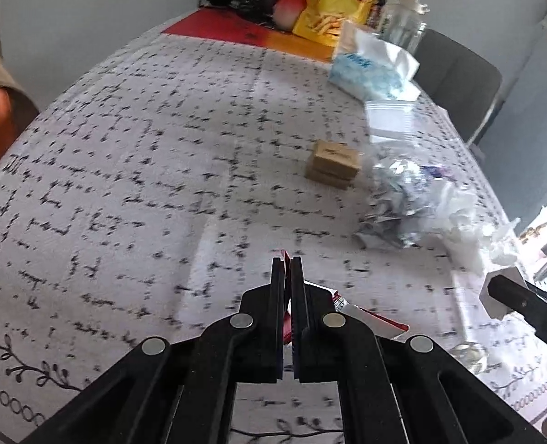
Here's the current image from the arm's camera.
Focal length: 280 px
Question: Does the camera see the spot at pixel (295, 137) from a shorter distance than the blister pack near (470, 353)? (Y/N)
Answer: N.

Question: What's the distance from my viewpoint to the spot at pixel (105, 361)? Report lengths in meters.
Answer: 0.13 meters.

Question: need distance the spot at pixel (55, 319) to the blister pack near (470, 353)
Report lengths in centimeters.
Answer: 30 centimeters.

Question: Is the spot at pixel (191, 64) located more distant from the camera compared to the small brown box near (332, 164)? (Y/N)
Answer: Y.

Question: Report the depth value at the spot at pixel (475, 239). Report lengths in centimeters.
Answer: 22 centimeters.

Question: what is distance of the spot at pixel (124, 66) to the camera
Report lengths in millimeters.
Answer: 338 millimeters.

